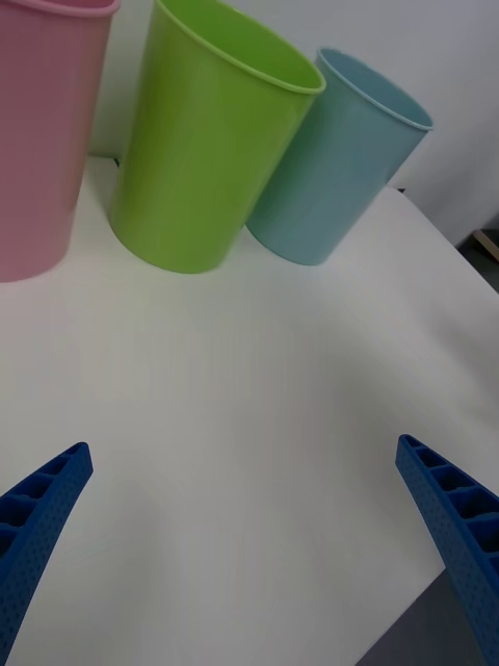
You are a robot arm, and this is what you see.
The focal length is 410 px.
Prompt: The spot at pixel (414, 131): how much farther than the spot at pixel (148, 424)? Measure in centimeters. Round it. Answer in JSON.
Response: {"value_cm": 11}

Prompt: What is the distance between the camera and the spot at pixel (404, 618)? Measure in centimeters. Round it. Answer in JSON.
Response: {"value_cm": 33}

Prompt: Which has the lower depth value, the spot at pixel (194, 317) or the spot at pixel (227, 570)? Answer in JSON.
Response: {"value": "spot at pixel (227, 570)"}

